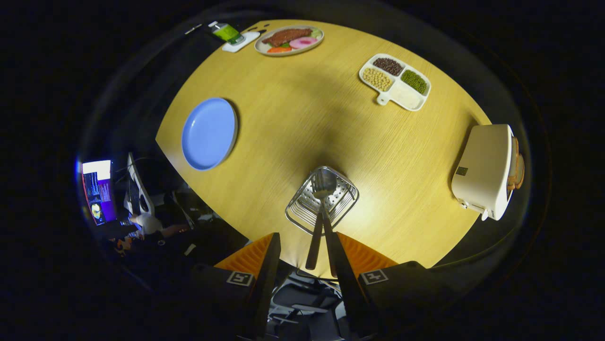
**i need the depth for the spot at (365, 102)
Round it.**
0.26 m

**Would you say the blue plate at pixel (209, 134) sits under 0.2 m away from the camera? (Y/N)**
N

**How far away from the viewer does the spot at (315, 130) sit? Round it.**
0.29 m

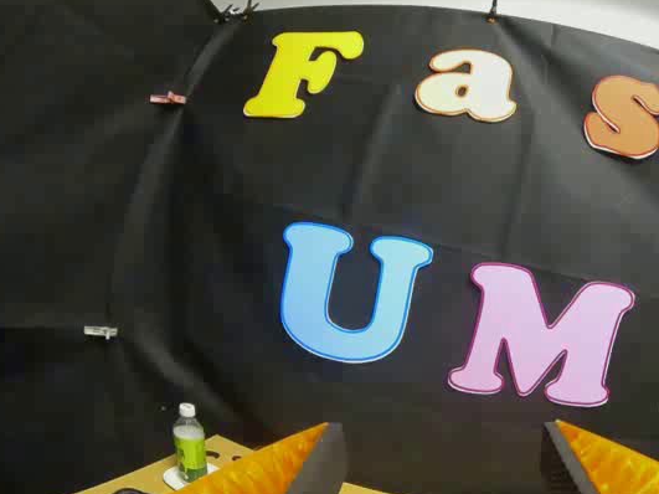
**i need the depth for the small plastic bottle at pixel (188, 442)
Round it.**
0.66 m

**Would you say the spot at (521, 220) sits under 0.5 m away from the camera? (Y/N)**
N

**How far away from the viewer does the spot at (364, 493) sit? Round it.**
0.74 m

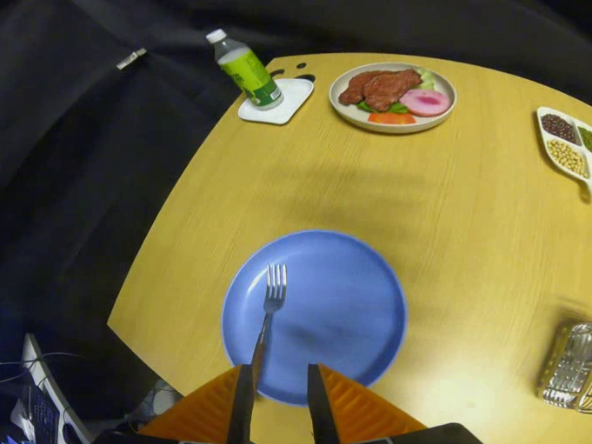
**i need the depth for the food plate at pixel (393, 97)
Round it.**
0.38 m

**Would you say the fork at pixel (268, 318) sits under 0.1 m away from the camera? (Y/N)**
N

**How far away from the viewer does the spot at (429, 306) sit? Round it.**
0.25 m

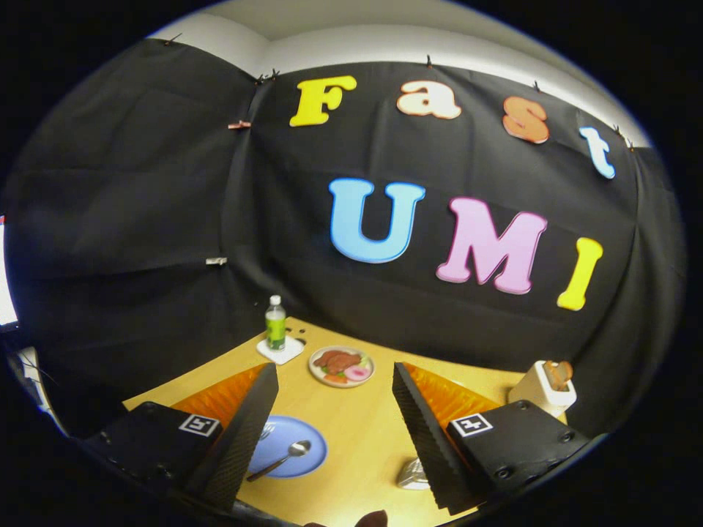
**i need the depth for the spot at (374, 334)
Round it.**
0.89 m

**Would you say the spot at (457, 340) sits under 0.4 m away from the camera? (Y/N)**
N

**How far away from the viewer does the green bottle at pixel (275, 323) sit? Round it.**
0.68 m

